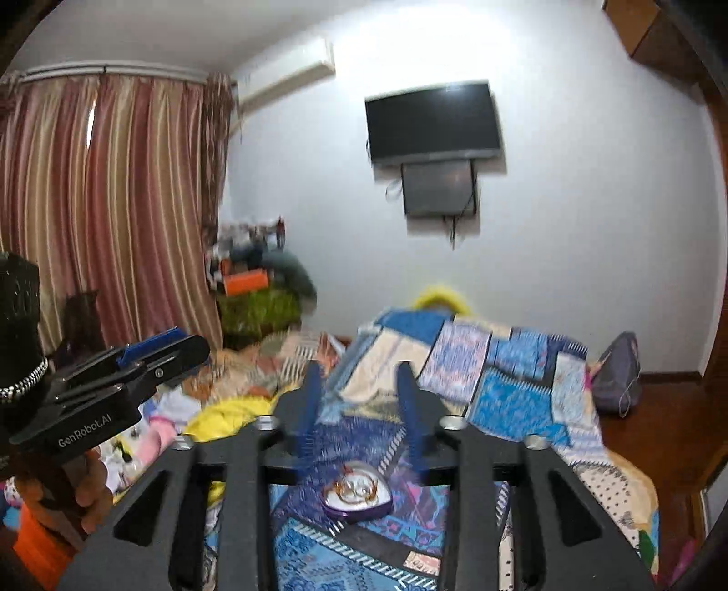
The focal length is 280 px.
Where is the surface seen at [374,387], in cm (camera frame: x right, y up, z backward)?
(5.1, -23.0, -72.0)

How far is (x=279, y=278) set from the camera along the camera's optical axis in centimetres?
179.4

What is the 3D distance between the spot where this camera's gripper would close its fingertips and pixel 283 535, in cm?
33.9

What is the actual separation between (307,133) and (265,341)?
1.404m

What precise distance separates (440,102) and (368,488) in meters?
1.639

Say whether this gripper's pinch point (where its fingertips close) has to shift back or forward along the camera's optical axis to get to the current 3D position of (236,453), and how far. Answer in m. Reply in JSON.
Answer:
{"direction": "back", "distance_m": 0.067}

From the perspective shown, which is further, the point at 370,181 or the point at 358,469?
the point at 370,181

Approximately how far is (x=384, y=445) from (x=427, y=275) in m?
1.279

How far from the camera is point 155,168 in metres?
1.448

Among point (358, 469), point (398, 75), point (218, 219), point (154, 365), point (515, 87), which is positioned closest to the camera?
point (154, 365)

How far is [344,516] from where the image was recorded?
30.0cm

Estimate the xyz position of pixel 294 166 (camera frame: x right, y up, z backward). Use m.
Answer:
(-0.432, 0.956, -1.803)

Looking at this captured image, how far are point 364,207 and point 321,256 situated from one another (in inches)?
18.12

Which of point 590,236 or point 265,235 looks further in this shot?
point 265,235

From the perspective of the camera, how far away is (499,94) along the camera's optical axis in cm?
106.6

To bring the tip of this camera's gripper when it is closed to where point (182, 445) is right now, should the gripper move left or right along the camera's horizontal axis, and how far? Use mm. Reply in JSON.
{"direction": "left", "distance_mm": 51}

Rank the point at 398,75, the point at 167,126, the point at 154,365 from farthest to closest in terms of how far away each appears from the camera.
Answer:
the point at 167,126 > the point at 398,75 > the point at 154,365

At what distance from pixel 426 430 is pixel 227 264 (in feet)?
6.183

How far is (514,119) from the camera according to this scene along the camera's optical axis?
3.555 feet

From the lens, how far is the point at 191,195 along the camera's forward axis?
1.763 meters

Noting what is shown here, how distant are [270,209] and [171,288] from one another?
3.081 feet

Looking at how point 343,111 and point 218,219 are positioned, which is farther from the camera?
point 218,219

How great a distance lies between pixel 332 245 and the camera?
182.9cm

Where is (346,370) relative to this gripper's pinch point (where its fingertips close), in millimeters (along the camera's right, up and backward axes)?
(-24, -159, -640)

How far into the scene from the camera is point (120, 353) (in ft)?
0.465

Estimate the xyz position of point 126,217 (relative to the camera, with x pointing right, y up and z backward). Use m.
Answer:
(-1.499, 0.549, -1.325)

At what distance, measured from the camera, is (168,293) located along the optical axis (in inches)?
65.09
